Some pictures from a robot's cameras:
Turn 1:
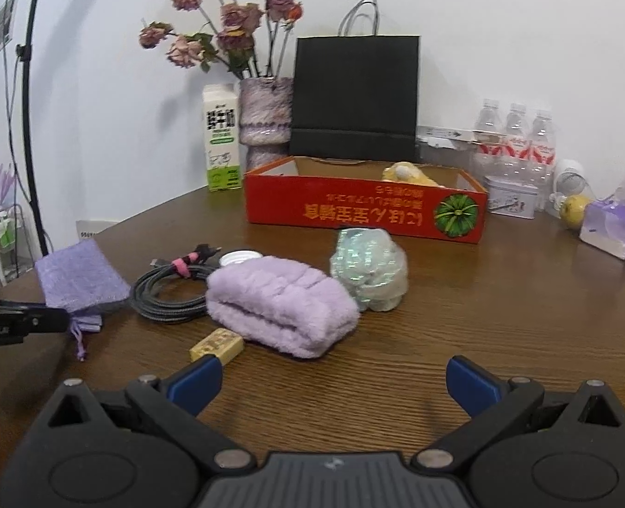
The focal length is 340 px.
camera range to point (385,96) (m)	0.604
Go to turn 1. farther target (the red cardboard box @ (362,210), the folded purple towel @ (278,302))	red cardboard box
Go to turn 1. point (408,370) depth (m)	0.210
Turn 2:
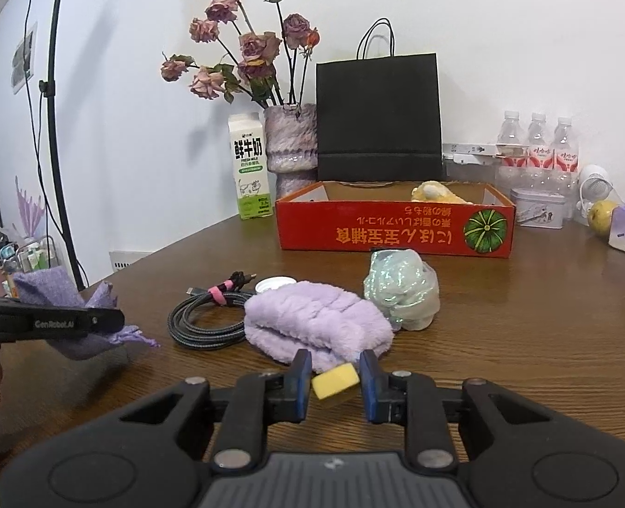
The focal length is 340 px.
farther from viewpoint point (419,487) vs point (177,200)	point (177,200)
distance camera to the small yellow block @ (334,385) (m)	0.113
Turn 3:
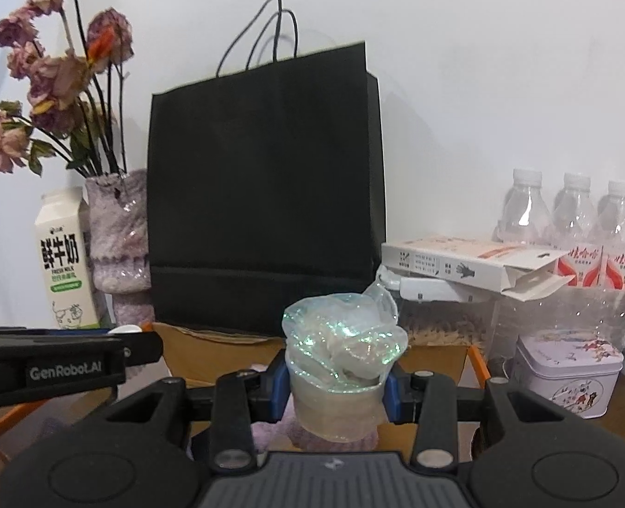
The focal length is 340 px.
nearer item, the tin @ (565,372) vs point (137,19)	tin @ (565,372)
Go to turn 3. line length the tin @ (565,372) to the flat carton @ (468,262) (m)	0.138
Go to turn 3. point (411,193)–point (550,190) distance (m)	0.168
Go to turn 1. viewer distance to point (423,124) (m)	0.706
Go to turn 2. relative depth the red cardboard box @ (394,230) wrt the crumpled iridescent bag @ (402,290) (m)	0.197
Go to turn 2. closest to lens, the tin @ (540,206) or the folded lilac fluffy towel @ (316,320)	folded lilac fluffy towel
